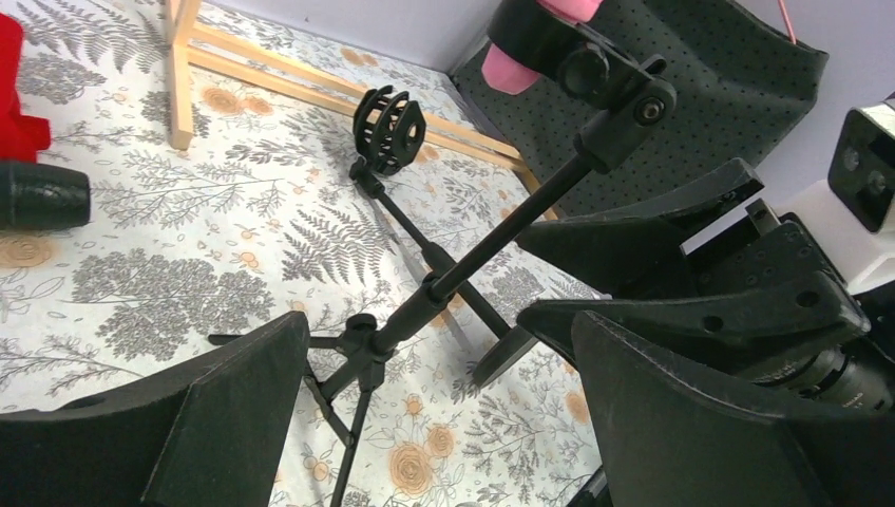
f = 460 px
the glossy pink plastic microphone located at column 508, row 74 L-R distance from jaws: 2.4 centimeters right
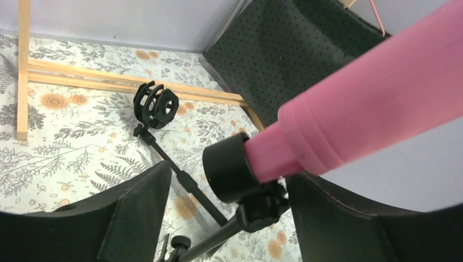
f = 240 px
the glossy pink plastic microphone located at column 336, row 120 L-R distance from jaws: 3.7 centimeters right
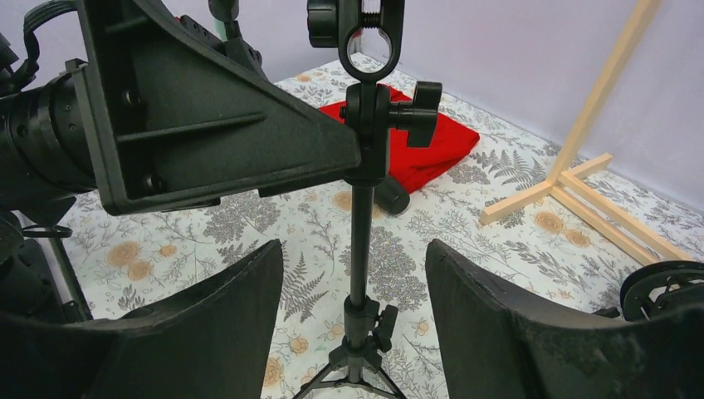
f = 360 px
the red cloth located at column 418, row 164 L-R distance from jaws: 9.4 centimeters right
